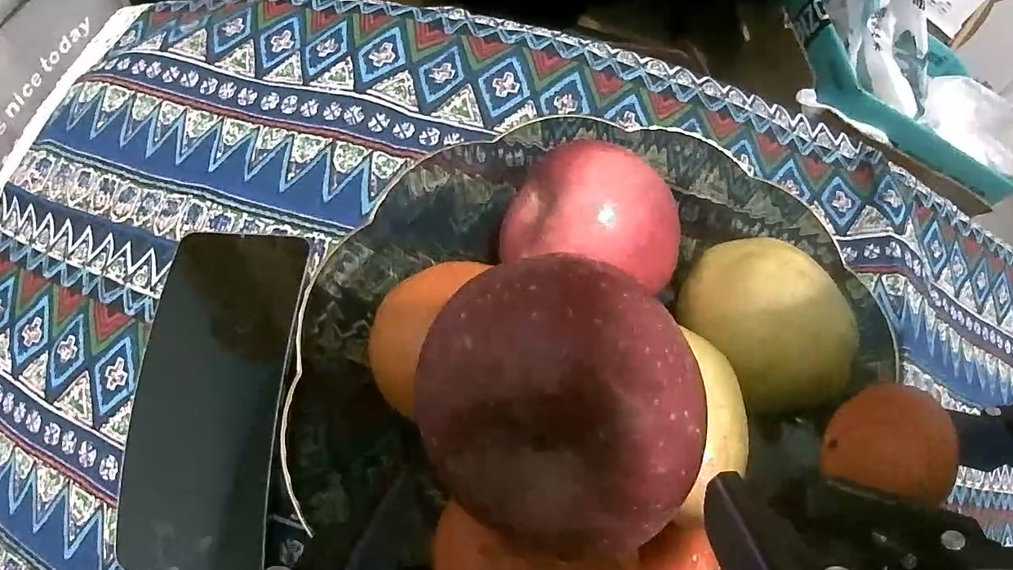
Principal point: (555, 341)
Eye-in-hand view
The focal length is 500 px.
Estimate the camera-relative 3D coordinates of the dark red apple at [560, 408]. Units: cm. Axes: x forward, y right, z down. (9.4, 0.1, 1.2)
